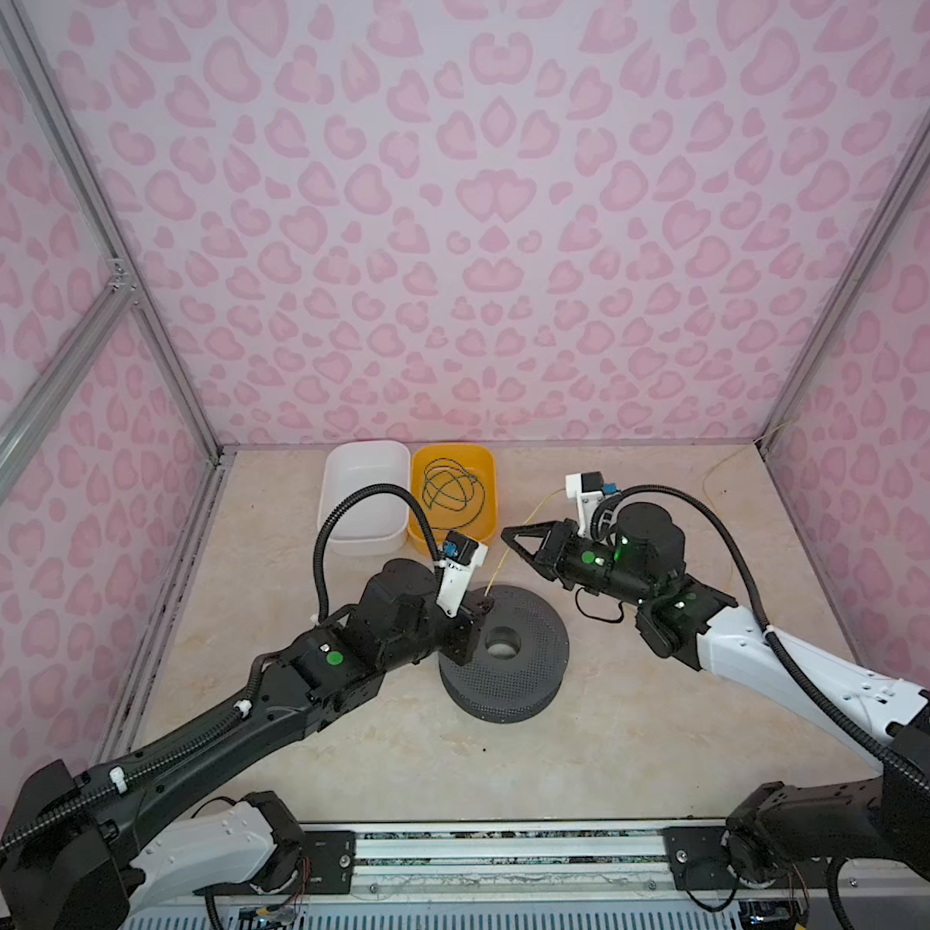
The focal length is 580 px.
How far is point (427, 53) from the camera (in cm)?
75.6
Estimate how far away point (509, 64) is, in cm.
76.5
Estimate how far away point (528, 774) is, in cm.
82.3
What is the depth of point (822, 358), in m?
1.066
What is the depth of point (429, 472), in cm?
115.4
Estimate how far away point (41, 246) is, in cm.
78.6
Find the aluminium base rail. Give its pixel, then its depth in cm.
(474, 876), 74.1 cm
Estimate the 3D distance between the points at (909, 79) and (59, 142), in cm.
114.0
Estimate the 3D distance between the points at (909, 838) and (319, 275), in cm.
101.2
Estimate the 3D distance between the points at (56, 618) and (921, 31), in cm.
137.7
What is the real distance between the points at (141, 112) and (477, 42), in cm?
46.5
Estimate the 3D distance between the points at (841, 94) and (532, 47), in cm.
42.5
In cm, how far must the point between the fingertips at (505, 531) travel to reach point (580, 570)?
12.4
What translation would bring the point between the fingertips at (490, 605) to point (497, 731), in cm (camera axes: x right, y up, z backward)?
1.6, -20.5, -9.9
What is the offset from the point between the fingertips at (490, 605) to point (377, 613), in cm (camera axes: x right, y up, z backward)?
-12.1, 3.0, 19.6
